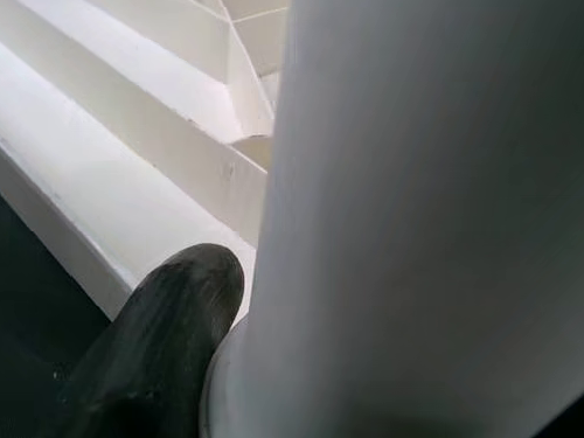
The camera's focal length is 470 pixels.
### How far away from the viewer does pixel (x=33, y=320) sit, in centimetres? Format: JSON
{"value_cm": 14.3}

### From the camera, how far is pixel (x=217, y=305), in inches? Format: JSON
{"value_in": 2.9}

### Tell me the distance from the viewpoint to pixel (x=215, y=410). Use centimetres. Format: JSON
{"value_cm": 6.7}

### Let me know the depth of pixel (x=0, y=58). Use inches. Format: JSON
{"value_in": 8.8}

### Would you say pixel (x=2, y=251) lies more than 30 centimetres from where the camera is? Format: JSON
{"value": false}

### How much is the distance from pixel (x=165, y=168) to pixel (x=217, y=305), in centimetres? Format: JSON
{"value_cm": 12.0}

